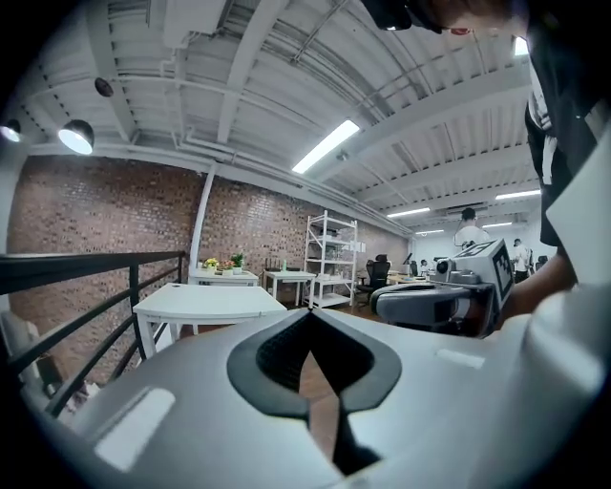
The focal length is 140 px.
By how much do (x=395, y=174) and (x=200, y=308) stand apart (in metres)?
3.751

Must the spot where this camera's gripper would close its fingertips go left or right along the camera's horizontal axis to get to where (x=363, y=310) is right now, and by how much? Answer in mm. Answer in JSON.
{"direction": "right", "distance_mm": 1143}

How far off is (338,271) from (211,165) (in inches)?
142.37

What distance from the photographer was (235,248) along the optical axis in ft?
7.673

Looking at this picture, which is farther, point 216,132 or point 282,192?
point 282,192

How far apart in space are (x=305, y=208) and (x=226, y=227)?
5.528 ft

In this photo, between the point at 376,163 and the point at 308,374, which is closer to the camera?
the point at 308,374

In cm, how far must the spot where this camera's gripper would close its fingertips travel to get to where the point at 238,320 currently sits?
72.4

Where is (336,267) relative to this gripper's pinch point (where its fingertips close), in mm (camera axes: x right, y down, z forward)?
(761, 604, 3559)

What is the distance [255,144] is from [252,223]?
1.445 metres

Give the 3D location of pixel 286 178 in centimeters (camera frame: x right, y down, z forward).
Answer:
(-38.0, -122.5, 258.0)

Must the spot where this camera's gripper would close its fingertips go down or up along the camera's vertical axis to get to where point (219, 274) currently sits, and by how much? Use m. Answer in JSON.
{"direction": "down", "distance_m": 0.334}

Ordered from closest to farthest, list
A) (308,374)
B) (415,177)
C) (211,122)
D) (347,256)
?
(308,374), (211,122), (415,177), (347,256)

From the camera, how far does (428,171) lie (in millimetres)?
2218

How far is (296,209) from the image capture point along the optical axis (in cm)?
305.3

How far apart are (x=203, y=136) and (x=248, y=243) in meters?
2.092

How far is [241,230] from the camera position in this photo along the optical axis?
2.407m

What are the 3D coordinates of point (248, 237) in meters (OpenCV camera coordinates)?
(-1.044, -0.096, 2.476)

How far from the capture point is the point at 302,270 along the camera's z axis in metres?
3.069

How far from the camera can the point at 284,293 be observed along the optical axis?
2786mm

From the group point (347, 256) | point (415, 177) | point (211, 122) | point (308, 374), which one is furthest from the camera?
point (347, 256)

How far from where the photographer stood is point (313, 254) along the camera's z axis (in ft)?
10.664

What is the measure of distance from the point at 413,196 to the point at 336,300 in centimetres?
368.4

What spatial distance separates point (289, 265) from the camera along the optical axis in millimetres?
2903

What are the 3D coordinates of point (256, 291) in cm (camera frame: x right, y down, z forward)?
(-42.1, 41.0, 112.8)

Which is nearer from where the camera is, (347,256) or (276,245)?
(276,245)

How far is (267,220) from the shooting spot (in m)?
2.691
